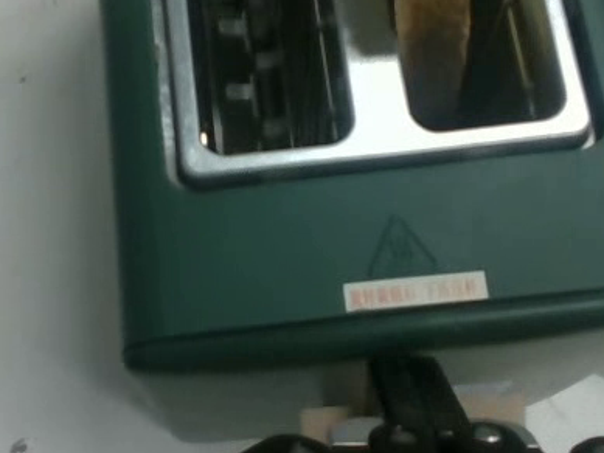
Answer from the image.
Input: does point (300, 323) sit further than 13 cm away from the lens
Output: Yes.
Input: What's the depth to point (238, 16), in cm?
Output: 25.4 cm.
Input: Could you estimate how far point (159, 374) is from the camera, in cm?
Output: 20.8 cm.
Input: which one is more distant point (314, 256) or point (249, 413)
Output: Point (249, 413).
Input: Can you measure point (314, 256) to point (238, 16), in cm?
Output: 7.9 cm.
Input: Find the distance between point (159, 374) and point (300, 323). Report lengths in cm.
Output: 3.4 cm.
